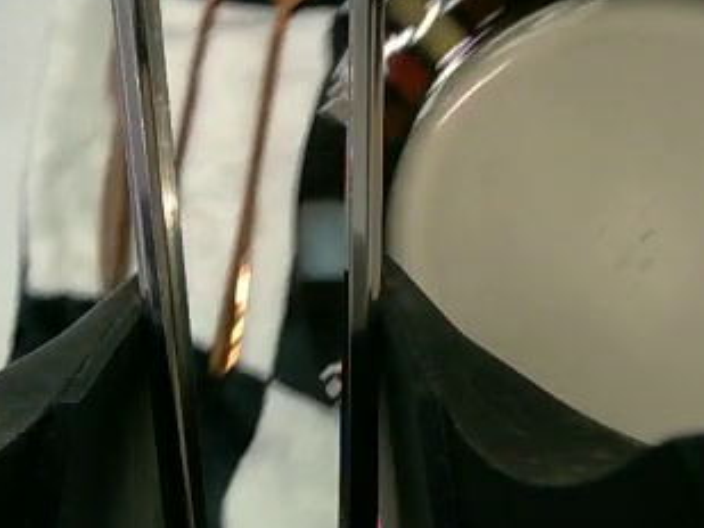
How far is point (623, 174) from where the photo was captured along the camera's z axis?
0.27 metres

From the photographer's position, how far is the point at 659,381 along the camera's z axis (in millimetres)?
275

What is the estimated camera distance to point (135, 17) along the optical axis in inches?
4.24

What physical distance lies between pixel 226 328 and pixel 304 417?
0.160 ft

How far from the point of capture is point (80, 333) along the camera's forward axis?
10.8cm

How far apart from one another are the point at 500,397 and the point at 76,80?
0.33 m

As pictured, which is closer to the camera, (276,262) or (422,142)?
(422,142)

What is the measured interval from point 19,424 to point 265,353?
0.28 meters

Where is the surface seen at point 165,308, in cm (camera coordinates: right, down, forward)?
(-2.5, 0.6, 12.1)

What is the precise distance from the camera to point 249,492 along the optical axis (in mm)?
371

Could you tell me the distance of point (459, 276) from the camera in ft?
1.00

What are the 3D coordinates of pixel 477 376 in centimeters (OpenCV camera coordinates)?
(1.3, 1.1, 9.5)

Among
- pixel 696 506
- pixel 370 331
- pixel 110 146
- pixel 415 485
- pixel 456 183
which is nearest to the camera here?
pixel 696 506

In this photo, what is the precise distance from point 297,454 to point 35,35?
232mm

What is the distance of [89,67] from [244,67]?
81 mm

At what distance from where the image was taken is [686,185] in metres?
0.26

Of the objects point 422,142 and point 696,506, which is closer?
point 696,506

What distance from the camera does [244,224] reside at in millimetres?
357

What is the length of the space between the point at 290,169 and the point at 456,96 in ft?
0.25

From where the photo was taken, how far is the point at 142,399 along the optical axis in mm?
107

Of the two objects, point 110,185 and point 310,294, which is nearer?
point 310,294

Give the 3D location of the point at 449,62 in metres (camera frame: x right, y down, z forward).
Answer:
(0.032, -0.065, 0.289)

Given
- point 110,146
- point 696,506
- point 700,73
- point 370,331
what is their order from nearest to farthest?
point 696,506 → point 370,331 → point 700,73 → point 110,146
